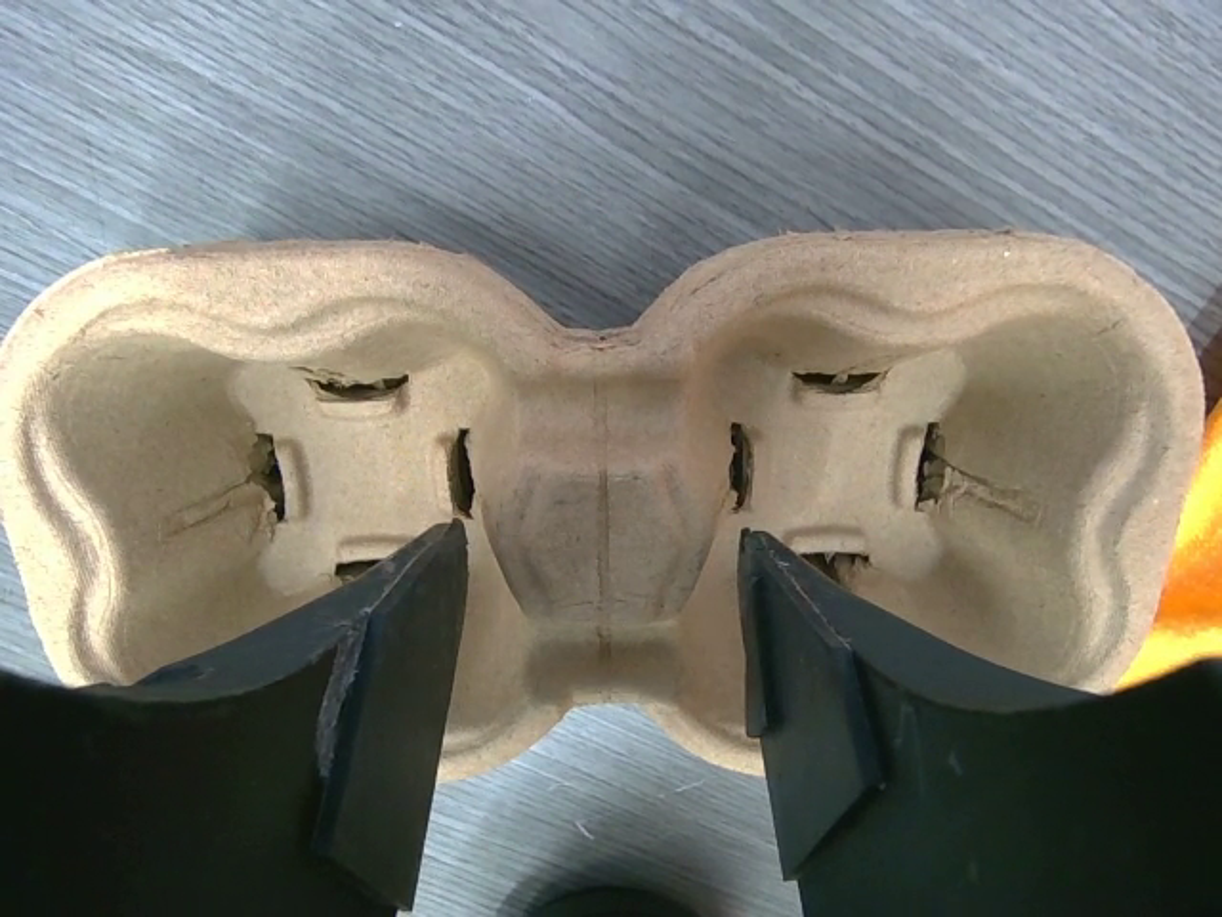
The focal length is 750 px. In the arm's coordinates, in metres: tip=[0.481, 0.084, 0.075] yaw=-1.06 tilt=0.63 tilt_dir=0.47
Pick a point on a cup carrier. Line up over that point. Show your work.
Cup carrier: pixel (602, 449)
Where the gripper would land: (600, 547)
Gap right in the picture: about -0.001 m
Gap up in the picture: about 0.026 m
Picture right, in the arm's axes = (cos(yaw), sin(yaw)) = (cos(-1.06), sin(-1.06)) = (0.489, -0.872)
Picture up, in the arm's axes = (-sin(yaw), cos(yaw)) = (0.872, 0.489)
Move = gap right * picture right + gap up * picture up = -0.001 * (0.489, -0.872) + 0.026 * (0.872, 0.489) = (0.022, 0.014) m
Target = tip + move = (0.481, 0.084) + (0.022, 0.014) = (0.503, 0.098) m
Length of the move = sqrt(0.022^2 + 0.014^2) = 0.026 m
Lined up to begin with (within 0.02 m)? 0.026 >= 0.02, so no
